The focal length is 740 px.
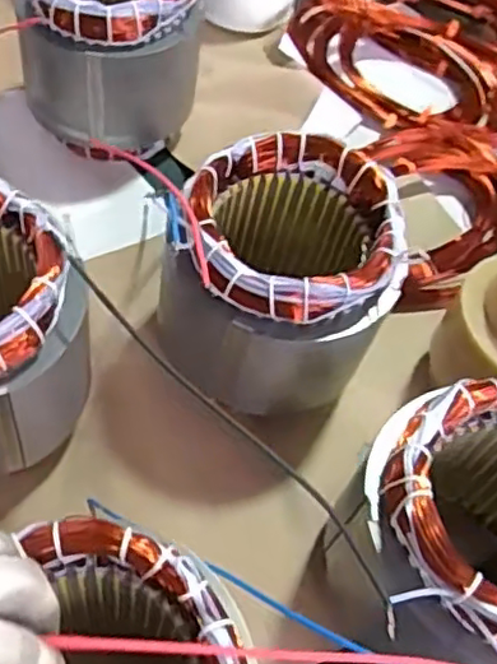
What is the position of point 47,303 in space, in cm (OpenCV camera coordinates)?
(-11.3, -1.6, 40.4)

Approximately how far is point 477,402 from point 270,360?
0.405 ft

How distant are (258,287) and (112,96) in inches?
11.19

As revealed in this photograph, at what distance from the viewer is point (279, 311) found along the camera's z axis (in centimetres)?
44.9

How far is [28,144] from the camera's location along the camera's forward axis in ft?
2.292

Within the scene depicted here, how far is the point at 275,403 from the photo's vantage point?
0.536 metres

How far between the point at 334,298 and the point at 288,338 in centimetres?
3.6

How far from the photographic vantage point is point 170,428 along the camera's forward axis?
0.564 m

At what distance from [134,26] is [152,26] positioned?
20 millimetres

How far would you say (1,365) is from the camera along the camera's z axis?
0.384m

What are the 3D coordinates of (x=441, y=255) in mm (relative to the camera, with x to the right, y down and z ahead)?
(168, -69, 681)

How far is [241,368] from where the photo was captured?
48.0cm

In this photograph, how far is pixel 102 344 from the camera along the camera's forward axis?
0.566 m

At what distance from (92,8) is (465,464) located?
42.7 cm

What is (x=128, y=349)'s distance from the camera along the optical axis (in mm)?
577

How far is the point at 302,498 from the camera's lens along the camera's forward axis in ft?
1.741

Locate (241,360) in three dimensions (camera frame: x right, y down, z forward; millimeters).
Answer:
(-6, 17, 471)
